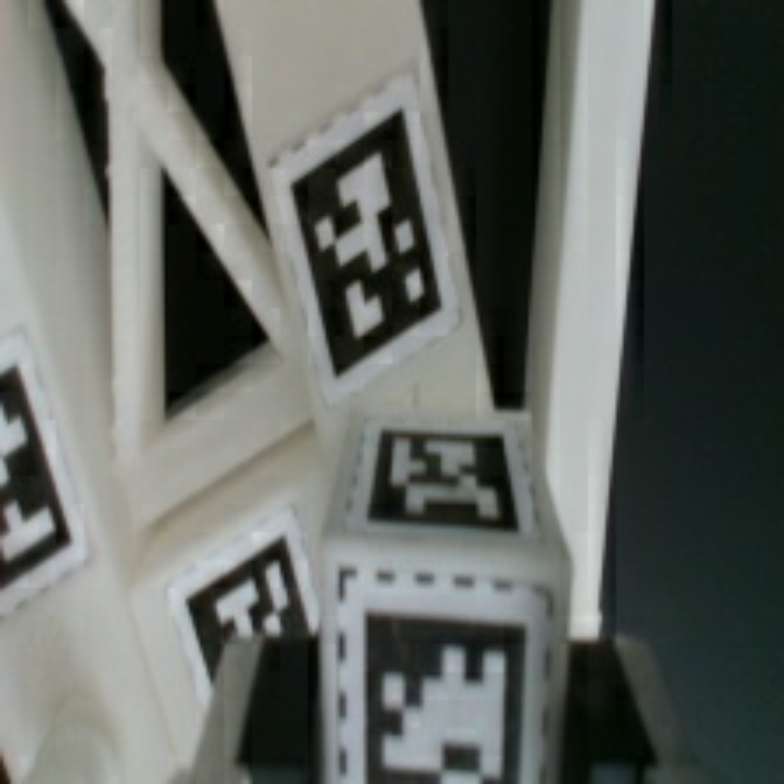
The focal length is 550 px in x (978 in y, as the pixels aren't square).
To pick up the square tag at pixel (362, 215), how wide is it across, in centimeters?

2.6 cm

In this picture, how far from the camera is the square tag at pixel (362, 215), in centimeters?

9.7 cm

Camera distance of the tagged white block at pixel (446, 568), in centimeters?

6.4 cm

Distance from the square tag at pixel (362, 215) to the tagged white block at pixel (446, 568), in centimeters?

4.5 cm

